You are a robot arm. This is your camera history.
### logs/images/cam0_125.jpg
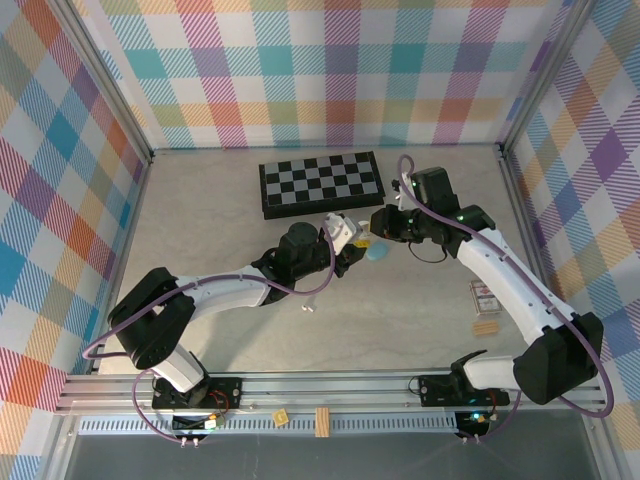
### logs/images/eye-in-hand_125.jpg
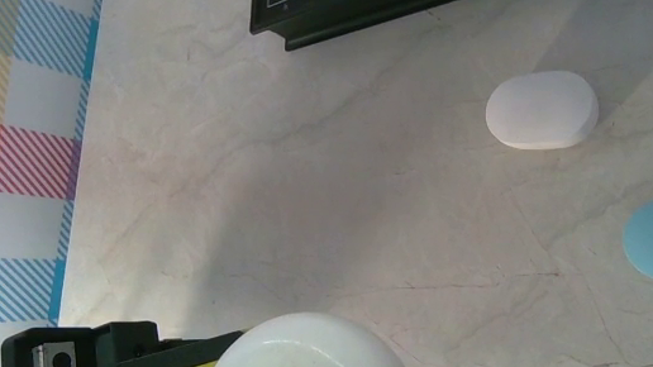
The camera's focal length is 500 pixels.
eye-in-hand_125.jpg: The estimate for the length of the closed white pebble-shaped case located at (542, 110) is 6.0 centimetres.
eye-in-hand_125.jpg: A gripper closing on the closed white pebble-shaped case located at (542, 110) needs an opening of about 4.2 centimetres.
